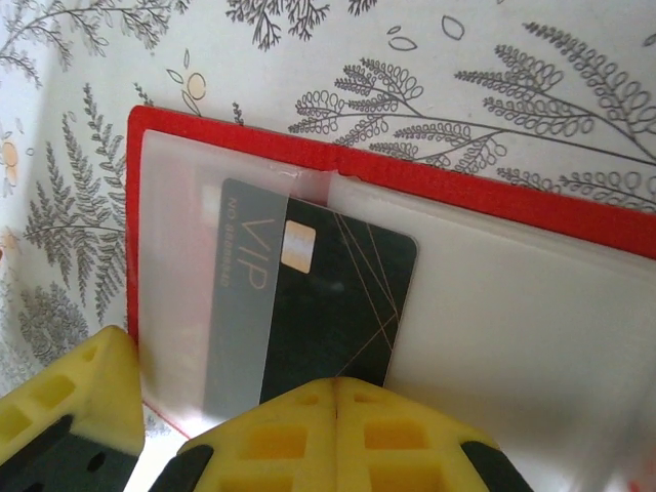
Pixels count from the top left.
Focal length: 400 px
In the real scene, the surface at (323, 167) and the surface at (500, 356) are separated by 2.2 inches, point to point.
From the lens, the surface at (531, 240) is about 2.9 inches away.
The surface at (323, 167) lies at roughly 3.7 inches from the camera.
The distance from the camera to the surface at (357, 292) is 3.6 inches.
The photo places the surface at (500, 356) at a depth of 3.1 inches.
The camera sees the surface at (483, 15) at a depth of 2.9 inches.
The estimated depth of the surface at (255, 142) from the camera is 4.0 inches.
